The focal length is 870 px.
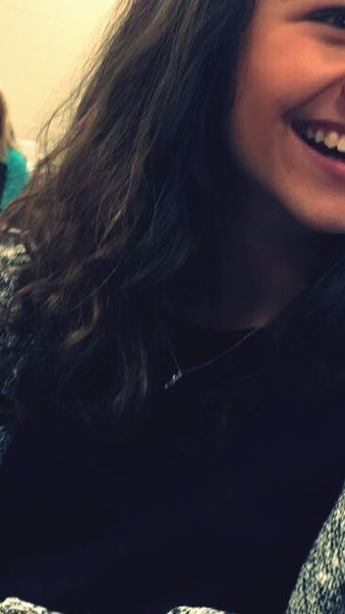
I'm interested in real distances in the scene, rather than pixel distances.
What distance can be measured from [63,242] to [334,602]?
50cm

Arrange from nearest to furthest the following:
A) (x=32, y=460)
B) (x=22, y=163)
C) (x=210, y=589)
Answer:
(x=210, y=589) → (x=32, y=460) → (x=22, y=163)

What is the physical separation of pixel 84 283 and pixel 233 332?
17 cm

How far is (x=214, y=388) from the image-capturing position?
0.81m

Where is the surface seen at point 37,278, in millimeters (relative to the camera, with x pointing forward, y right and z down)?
(968, -149, -30)

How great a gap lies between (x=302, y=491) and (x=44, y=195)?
511 mm

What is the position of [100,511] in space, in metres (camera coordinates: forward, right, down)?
(0.78, -0.07, 0.19)

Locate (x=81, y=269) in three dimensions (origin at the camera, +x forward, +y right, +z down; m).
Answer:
(0.93, -0.10, -0.04)

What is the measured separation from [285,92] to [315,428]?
31 centimetres

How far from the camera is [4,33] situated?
214 inches

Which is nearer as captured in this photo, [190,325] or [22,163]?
[190,325]

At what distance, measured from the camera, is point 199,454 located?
0.79 meters

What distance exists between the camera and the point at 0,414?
0.91m

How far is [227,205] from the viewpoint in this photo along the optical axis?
3.12 ft

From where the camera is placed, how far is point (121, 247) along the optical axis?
3.01ft

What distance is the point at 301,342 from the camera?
0.82 metres

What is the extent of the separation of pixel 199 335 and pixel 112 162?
0.74 ft

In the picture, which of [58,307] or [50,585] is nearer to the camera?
[50,585]

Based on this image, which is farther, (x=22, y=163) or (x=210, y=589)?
(x=22, y=163)

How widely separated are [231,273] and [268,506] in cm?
29

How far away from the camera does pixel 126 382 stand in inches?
32.9

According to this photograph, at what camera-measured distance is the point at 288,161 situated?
839 mm

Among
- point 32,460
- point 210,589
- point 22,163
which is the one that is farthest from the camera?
point 22,163
